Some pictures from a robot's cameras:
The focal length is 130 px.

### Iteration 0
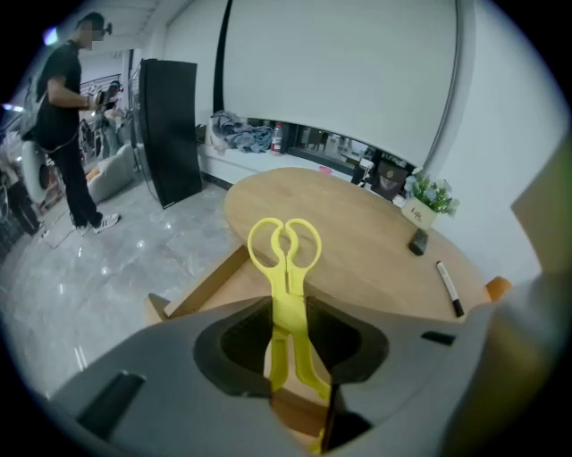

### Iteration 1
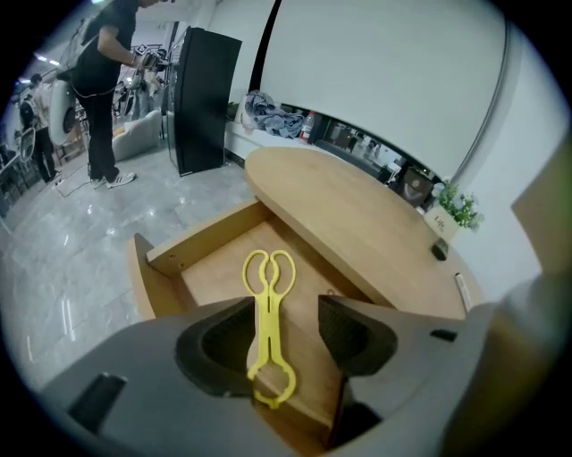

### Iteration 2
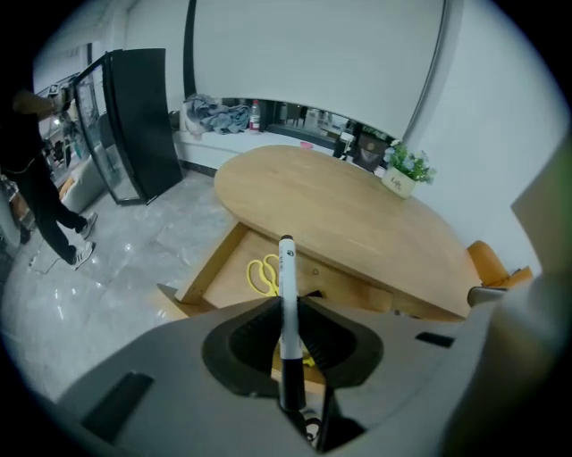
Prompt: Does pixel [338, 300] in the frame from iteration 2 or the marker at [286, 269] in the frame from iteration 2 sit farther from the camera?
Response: pixel [338, 300] in the frame from iteration 2

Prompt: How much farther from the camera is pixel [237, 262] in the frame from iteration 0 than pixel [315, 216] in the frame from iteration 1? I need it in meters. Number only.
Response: 0.100

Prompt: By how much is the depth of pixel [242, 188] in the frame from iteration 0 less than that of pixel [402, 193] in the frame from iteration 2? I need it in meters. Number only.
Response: 0.082

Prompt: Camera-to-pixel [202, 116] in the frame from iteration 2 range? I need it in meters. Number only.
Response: 0.668

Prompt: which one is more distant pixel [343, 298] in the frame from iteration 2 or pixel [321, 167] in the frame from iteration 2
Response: pixel [321, 167] in the frame from iteration 2

